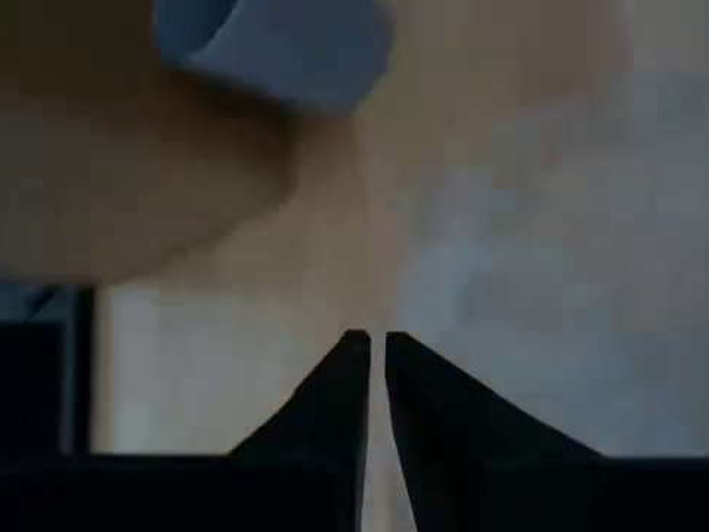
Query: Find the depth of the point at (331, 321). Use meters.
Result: 0.268 meters.
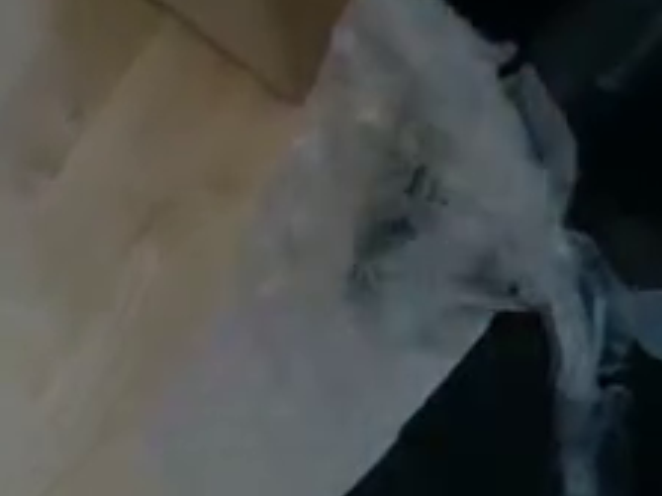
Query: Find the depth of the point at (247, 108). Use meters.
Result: 0.399 meters.
